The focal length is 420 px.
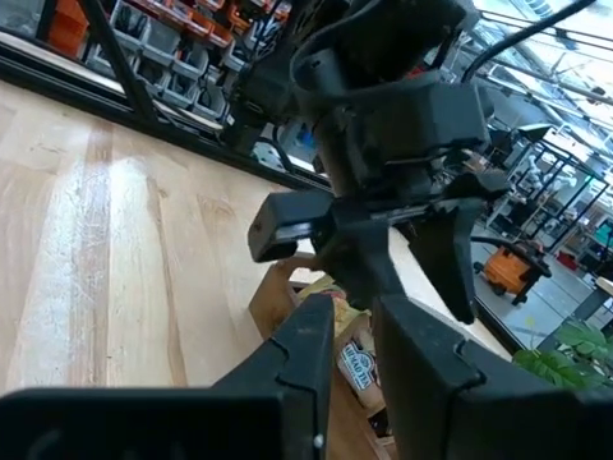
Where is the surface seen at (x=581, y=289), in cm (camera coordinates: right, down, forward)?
(282.4, 61.0, 414.6)

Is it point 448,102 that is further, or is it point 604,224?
point 604,224

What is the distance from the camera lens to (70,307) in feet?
0.86

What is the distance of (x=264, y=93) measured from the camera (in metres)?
0.57

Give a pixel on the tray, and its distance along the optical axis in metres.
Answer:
(285, 300), 0.323 metres

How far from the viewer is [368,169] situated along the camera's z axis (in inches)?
9.64

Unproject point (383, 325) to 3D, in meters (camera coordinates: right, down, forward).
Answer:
(0.017, 0.021, 0.091)

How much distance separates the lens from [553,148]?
4493mm

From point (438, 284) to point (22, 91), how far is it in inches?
19.56

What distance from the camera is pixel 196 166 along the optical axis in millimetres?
558

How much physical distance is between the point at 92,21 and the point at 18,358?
16.18 inches

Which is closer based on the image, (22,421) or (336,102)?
(22,421)

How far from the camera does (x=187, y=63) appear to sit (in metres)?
1.94

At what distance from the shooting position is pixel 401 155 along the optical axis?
228 millimetres

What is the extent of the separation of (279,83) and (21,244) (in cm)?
38.5

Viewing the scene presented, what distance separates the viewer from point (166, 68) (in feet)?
6.27

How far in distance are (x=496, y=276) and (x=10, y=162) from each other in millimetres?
3964

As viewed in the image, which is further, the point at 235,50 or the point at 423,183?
the point at 235,50
